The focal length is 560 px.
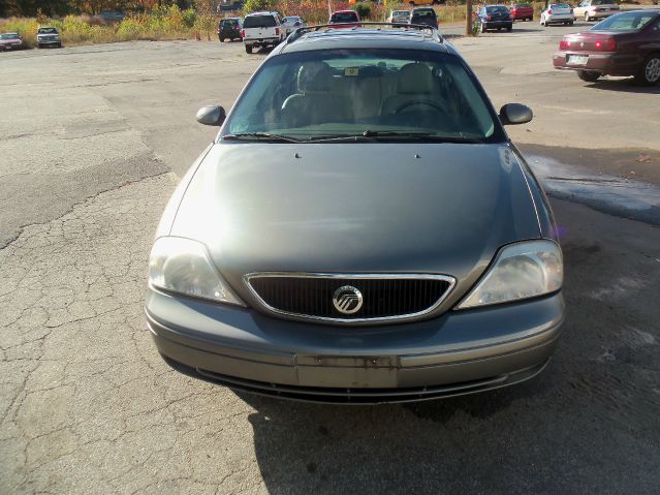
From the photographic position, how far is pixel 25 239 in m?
4.92

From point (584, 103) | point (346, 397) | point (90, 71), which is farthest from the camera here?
point (90, 71)

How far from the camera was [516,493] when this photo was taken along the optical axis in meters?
2.21

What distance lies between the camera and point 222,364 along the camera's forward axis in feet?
7.59

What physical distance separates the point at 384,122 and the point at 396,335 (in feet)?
5.53

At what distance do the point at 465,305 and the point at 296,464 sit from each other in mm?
990

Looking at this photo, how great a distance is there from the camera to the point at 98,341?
11.0ft

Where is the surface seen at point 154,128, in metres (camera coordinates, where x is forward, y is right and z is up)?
(9.74, -3.04, 2.06)

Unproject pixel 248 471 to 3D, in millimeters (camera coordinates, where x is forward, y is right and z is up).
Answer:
(2381, -346, -950)

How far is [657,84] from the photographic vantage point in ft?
40.3

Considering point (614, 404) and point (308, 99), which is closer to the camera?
point (614, 404)

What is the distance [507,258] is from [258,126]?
1.88 meters

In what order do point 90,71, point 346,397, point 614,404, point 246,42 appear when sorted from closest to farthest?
1. point 346,397
2. point 614,404
3. point 90,71
4. point 246,42

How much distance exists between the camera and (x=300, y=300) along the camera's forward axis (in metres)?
2.28

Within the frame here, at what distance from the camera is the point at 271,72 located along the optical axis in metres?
3.97

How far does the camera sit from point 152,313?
2475 mm

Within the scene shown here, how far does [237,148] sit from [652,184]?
4.81 m

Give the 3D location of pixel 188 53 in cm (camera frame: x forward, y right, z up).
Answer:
(3251, -818, 1123)

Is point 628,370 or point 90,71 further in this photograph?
point 90,71

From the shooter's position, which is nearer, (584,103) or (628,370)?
(628,370)

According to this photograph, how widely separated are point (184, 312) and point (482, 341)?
1.24 m

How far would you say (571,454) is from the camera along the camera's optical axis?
94.5 inches

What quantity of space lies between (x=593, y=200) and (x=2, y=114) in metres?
11.6
